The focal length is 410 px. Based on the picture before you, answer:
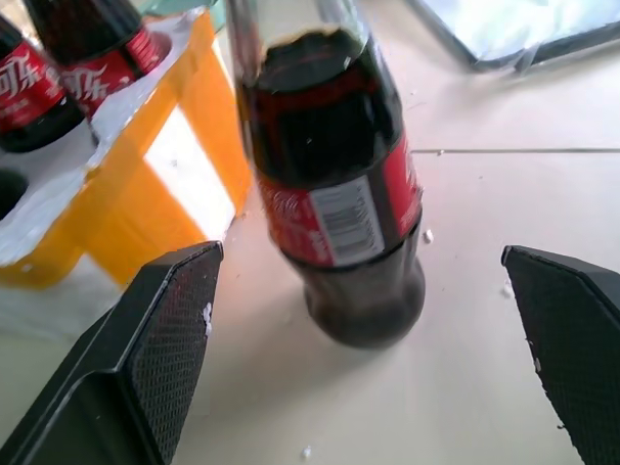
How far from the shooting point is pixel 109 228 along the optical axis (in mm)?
160

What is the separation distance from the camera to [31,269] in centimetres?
13.5

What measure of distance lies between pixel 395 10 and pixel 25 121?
0.327m

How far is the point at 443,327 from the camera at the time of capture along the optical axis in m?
0.179

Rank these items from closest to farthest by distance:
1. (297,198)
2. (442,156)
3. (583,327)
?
(583,327)
(297,198)
(442,156)

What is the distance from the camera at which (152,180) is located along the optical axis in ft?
0.601

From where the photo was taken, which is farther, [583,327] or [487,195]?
[487,195]

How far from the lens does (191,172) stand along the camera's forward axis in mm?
213

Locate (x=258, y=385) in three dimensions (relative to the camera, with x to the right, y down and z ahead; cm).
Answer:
(-2.4, 7.0, 18.4)

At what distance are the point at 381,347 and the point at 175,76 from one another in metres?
0.163

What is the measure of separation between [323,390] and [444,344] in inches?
2.20

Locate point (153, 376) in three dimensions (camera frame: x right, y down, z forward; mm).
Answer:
(-25, 23, 63)

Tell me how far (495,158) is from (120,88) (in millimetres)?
206

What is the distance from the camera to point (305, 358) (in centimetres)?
18.7

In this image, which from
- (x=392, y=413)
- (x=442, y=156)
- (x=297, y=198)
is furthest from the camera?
(x=442, y=156)

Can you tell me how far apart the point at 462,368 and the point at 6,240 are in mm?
179

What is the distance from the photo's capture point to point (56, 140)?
19.6 cm

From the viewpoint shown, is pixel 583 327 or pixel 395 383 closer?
pixel 583 327

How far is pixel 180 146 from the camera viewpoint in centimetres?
20.2

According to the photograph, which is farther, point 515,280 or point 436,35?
point 436,35

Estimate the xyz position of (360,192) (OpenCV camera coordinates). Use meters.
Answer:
(0.015, -0.012, 0.118)

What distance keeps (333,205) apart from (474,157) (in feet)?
0.514

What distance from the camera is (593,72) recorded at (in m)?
0.267
